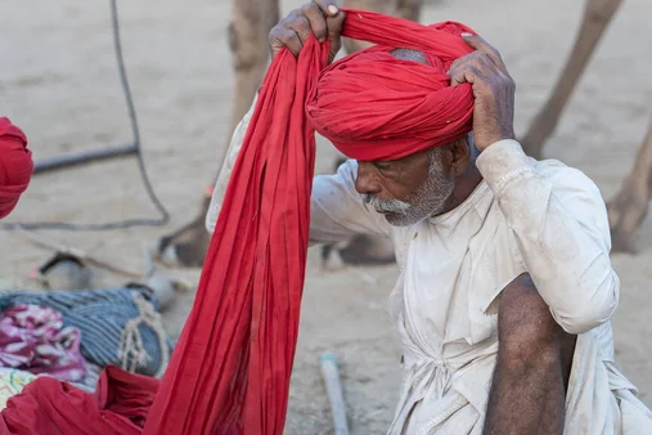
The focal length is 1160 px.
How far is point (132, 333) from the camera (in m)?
3.145
